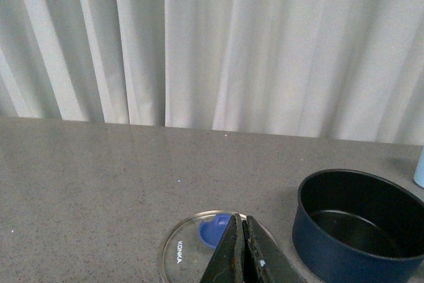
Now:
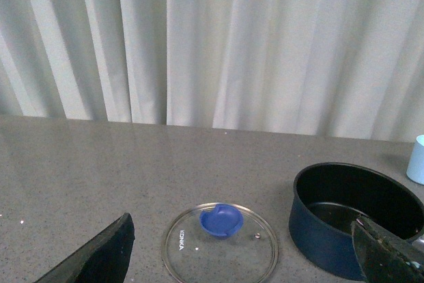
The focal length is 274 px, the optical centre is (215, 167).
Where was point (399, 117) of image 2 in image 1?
[404, 119]
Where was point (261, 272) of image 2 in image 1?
out of view
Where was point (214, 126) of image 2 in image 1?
[213, 127]
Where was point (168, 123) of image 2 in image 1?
[167, 125]
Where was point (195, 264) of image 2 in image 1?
[194, 278]
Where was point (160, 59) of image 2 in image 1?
[158, 59]
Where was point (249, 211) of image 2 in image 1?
hidden
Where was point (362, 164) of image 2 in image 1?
[367, 168]
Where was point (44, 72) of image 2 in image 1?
[39, 72]
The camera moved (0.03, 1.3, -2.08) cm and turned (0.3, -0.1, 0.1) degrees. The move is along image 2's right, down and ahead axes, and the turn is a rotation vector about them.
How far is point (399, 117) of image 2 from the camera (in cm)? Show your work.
Match in image 1: (404, 119)
Lens distortion: small
Corrected for the turn = (404, 119) rotated by (-0.3, 0.1, -0.1) degrees = (404, 120)
Disparity in x = 404 - 399 = 5 px, too small to triangulate
Depth ≈ 70.3 cm
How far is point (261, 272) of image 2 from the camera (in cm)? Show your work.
Match in image 1: out of view, so can't triangulate
Depth ≈ 36.3 cm
